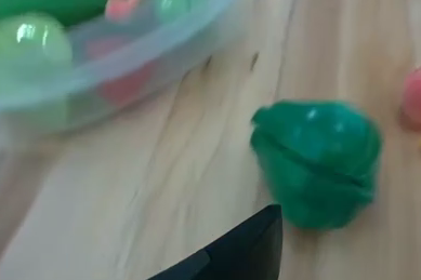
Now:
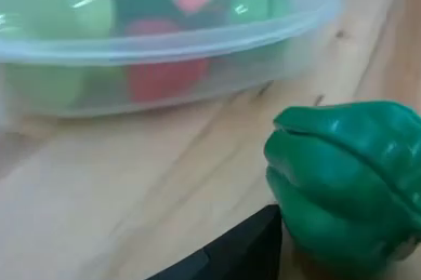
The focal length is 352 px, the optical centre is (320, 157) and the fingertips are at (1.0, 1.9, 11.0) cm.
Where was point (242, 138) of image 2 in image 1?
[202, 109]
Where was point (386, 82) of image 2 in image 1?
[310, 23]
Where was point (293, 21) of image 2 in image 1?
[213, 4]
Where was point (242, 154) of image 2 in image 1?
[205, 121]
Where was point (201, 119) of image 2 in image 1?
[166, 103]
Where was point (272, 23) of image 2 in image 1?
[196, 11]
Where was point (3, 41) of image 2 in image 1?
[2, 96]
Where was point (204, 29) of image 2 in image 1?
[145, 36]
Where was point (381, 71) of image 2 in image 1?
[304, 14]
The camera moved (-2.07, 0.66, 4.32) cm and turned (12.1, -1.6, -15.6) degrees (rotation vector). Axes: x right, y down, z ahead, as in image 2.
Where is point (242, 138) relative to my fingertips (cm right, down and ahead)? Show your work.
Match in image 1: (202, 109)
Lens distortion: small
Without the rotation = (202, 109) rotated by (-12.1, 1.6, 15.6) degrees = (221, 155)
Parallax in x = 221 − 242 = -21 px
Pixels from centre = 221 − 320 = -99 px
Depth = (focal length × move right − pixels from centre × move ahead) / parallax = (352 × (-2.07) − (-99) × 4.32) / (-21) = (-728.64 − (-427.68)) / (-21) = -300.96 / (-21) = 14.3 cm
Right of the camera = (x − centre x) × depth / focal length = (242 − 320) × 14.3 / 352 = -3.2 cm
Down from the camera = (y − centre y) × depth / focal length = (138 − 157) × 14.3 / 352 = -0.8 cm
From the fingertips = (right, down, depth) − fingertips = (-3.2, -0.8, 14.3) − (1.0, 1.9, 11.0) = (-4.2, -2.7, 3.3) cm
Would the fingertips close on that exact spot? no
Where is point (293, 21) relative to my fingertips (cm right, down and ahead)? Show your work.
Match in image 1: (213, 4)
Lens distortion: small
Without the rotation = (213, 4) rotated by (-12.1, 1.6, 15.6) degrees = (263, 66)
Parallax in y = 66 − 21 = 45 px
Pixels from centre = 66 − 157 = -91 px
Depth = (focal length × move down − pixels from centre × move ahead) / parallax = (352 × 0.66 − (-91) × 4.32) / 45 = (232.32 − (-393.12)) / 45 = 625.44 / 45 = 13.9 cm
Right of the camera = (x − centre x) × depth / focal length = (293 − 320) × 13.9 / 352 = -1.1 cm
Down from the camera = (y − centre y) × depth / focal length = (21 − 157) × 13.9 / 352 = -5.4 cm
From the fingertips = (right, down, depth) − fingertips = (-1.1, -5.4, 13.9) − (1.0, 1.9, 11.0) = (-2.1, -7.3, 2.9) cm
Would the fingertips close on that exact spot? no
